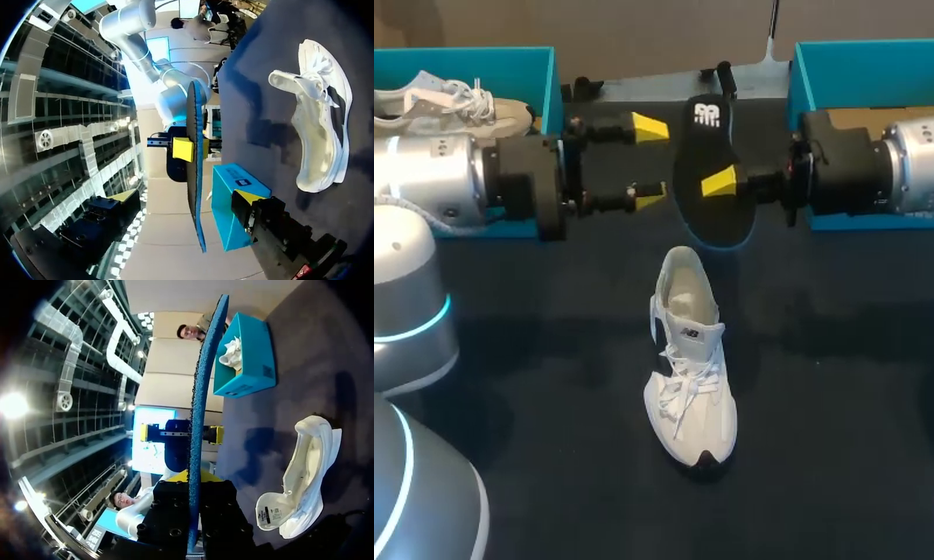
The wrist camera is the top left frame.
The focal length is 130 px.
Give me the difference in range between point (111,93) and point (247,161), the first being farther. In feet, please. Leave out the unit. 15.5
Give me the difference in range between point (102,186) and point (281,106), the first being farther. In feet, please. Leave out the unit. 13.4
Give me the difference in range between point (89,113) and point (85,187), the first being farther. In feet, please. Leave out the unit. 3.0
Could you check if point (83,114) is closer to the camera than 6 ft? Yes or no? No
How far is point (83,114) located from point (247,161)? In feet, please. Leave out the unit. 18.9
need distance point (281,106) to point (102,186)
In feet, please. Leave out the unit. 19.4
